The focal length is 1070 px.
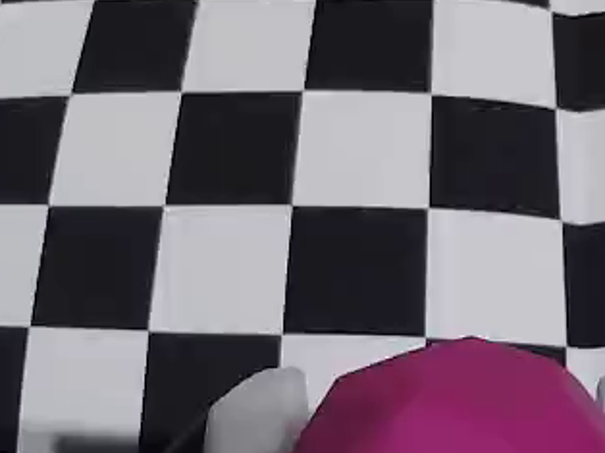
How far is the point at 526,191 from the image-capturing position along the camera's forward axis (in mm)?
155

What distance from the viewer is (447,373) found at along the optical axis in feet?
0.31

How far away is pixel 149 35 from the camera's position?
0.18m

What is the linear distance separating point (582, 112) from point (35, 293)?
9.1cm

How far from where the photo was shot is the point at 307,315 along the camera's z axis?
150mm

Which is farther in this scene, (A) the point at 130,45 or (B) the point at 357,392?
(A) the point at 130,45

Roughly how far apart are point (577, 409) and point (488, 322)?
0.06 meters

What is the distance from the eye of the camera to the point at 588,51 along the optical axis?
0.551 ft

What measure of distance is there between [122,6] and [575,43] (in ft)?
0.26

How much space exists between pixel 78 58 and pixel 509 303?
3.31 inches

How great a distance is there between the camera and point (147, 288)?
0.15m

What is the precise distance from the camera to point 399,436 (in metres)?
0.09

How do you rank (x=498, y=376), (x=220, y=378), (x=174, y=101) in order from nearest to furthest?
(x=498, y=376) → (x=220, y=378) → (x=174, y=101)

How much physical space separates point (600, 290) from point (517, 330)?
1.4cm

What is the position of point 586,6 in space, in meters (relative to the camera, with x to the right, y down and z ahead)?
(0.047, -0.038, 0.172)

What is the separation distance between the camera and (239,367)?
0.15m

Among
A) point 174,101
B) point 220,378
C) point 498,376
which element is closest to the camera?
point 498,376

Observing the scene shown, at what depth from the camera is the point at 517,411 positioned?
3.49 inches

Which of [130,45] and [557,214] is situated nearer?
[557,214]

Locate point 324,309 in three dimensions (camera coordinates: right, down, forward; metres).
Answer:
(0.003, 0.012, 0.150)

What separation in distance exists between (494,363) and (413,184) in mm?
64

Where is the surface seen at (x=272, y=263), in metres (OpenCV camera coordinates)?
(-0.004, 0.005, 0.154)
